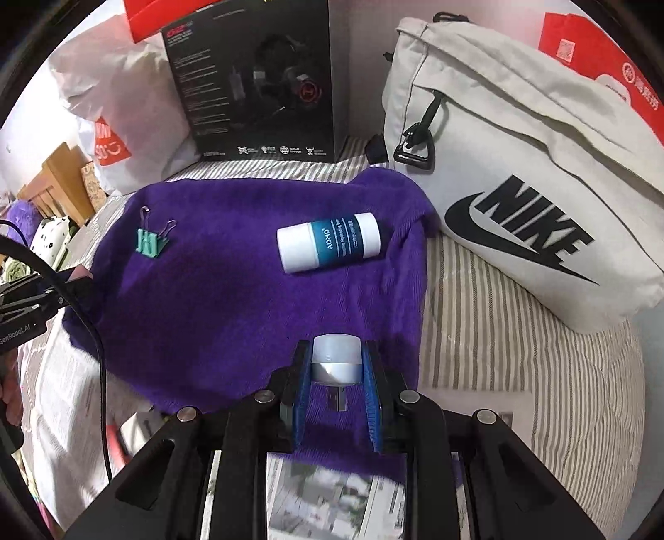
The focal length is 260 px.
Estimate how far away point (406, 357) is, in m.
0.138
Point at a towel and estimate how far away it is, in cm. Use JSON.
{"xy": [233, 291], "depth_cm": 20.0}
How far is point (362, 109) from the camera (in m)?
0.301
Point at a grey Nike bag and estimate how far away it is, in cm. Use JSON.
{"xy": [519, 187], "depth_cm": 13.8}
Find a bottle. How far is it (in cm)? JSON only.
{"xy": [329, 247], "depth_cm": 18.4}
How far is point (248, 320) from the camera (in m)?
0.186
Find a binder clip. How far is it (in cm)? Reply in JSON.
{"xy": [150, 241], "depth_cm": 21.7}
